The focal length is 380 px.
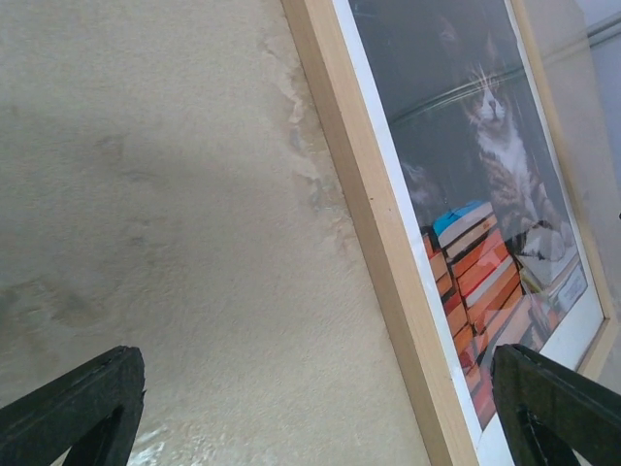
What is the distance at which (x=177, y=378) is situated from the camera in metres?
0.13

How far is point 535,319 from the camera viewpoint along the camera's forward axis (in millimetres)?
306

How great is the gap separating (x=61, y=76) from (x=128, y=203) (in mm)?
47

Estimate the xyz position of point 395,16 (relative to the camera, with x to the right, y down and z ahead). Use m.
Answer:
(0.057, -0.148, 0.257)

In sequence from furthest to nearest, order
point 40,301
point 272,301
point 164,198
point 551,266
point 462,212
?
point 551,266 > point 462,212 > point 272,301 > point 164,198 > point 40,301

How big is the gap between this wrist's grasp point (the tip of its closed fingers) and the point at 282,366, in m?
0.07

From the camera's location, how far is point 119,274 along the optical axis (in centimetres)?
12.6

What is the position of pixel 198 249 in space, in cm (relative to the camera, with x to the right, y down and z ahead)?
(-4.3, 0.6, 14.4)

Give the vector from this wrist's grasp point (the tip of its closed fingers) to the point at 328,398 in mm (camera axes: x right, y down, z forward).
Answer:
(6, 40, 75)

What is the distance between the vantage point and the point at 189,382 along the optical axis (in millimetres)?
134

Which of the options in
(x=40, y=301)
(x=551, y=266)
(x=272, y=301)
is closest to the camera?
(x=40, y=301)

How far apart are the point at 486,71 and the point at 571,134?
22.4cm

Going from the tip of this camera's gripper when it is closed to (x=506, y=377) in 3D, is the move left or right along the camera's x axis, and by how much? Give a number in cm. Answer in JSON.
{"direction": "right", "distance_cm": 4.3}

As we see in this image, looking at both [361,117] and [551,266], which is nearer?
[361,117]

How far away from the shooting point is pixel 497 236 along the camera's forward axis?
0.945ft

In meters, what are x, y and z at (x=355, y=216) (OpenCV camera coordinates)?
(0.023, -0.009, 0.199)

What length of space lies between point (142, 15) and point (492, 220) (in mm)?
259

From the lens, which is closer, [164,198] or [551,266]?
[164,198]

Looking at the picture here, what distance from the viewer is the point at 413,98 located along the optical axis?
0.25 meters

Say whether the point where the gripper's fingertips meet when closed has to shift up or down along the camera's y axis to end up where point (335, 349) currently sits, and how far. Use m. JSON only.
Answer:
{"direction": "down", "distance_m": 0.020}

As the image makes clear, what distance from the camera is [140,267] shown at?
0.426 ft

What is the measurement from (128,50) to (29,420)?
128 mm

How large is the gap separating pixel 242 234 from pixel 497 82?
30.2 centimetres

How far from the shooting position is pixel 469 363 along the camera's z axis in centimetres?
23.7

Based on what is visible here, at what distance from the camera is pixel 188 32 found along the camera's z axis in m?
0.16
